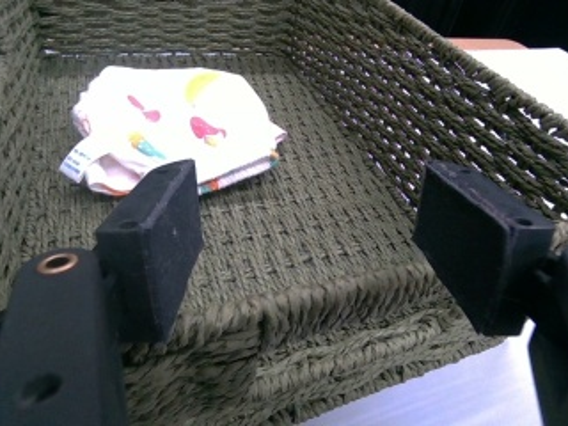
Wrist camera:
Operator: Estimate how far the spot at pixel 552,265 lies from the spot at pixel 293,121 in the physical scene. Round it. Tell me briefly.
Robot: Estimated: 12 in.
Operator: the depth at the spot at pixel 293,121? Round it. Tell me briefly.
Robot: Around 14 in.
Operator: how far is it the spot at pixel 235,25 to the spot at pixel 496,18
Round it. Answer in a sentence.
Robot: I get 52 in.
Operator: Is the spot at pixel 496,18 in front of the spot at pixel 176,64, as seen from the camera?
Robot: no
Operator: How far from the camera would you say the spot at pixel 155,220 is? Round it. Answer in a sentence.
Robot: It's about 3 in away.
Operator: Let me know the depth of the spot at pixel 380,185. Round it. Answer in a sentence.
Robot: It's roughly 12 in from the lens.
